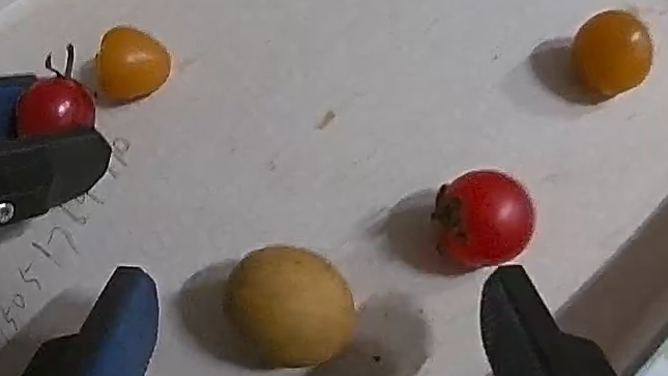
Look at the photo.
Tracing a straight line with your finger from the red tomato at <485, 213> toward the round tan fruit at <289, 301>, do you move right or left? left
After a 90-degree counterclockwise rotation of the image, is the red tomato at <485, 213> positioned above or below the round tan fruit at <289, 301>? above
